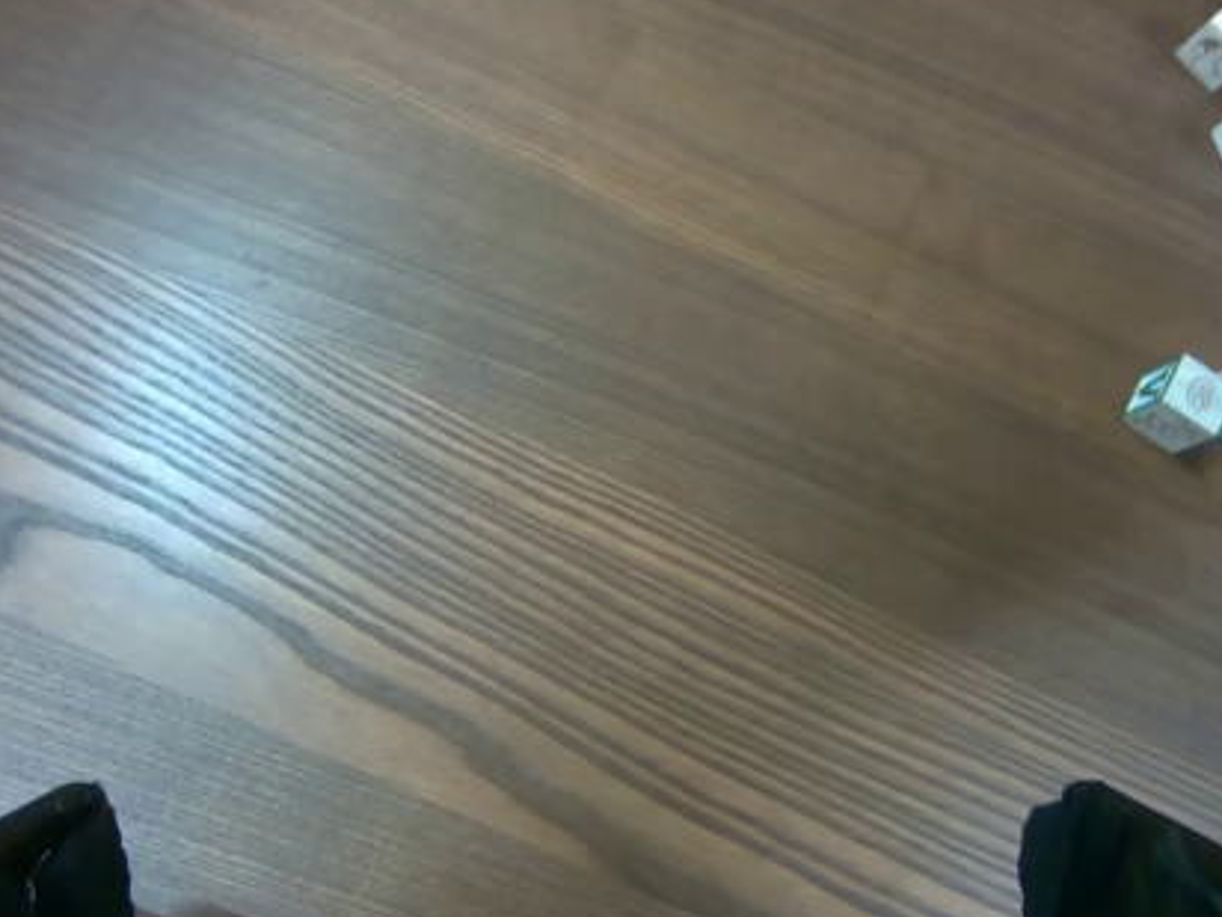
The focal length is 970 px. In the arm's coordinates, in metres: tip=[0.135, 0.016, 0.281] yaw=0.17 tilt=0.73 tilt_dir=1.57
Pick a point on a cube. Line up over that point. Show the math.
Cube: pixel (1176, 405)
Going straight down, the gripper lands at: (472, 774)
Error right in the image ≈ 0.310 m
Error up in the image ≈ 0.164 m
Image right, in the arm's axes = (cos(yaw), sin(yaw)) = (cos(0.17), sin(0.17)) = (0.986, 0.169)
Image up, in the arm's axes = (-sin(yaw), cos(yaw)) = (-0.169, 0.986)
Move = error right × image right + error up × image up = 0.310 × (0.986, 0.169) + 0.164 × (-0.169, 0.986) = (0.278, 0.214) m
New position = tip + move = (0.135, 0.016) + (0.278, 0.214) = (0.413, 0.230) m
Length of the move = √(0.278² + 0.214²) = 0.351 m
Lined up before moving (within 0.02 m)? 0.351 ≥ 0.02, so no
